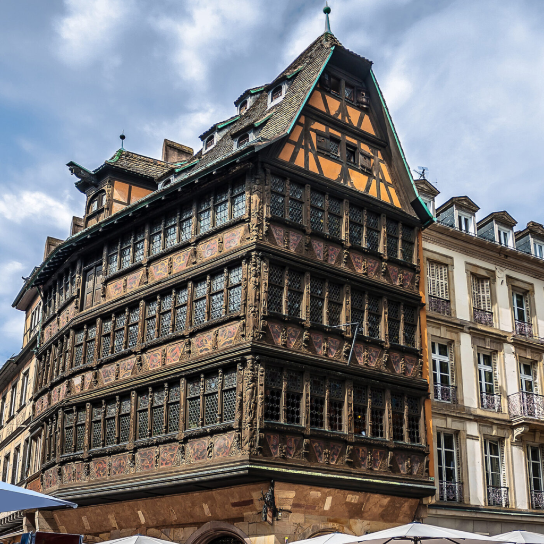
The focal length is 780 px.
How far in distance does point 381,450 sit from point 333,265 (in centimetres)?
426

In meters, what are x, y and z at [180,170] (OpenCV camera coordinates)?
(-2.61, -2.89, 22.09)

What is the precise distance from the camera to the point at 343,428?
16.8m

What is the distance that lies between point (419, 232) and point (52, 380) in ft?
35.8

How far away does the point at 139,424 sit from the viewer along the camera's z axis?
58.2 feet

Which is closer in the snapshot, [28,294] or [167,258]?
[167,258]

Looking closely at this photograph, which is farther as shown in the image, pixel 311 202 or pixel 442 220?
pixel 442 220

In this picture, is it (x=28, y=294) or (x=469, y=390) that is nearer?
(x=469, y=390)

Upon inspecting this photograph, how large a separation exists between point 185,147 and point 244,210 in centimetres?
1063

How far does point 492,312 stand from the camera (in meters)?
22.2

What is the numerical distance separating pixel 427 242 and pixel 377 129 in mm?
3379

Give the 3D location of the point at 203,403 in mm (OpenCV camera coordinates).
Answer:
(-1442, 2755, 16281)

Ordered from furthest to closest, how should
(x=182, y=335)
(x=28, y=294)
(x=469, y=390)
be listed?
(x=28, y=294) → (x=469, y=390) → (x=182, y=335)

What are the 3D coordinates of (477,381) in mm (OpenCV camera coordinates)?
(5517, 2948, 20875)

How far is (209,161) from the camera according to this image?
68.4 ft

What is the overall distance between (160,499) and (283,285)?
218 inches

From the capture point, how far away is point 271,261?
1667 cm

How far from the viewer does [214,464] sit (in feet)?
50.5

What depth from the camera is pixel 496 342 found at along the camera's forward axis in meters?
21.8

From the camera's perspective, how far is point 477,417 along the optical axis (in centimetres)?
2038

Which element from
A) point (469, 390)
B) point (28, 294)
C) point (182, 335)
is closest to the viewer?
point (182, 335)

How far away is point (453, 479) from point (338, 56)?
36.3 feet

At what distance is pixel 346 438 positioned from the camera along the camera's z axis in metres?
16.6
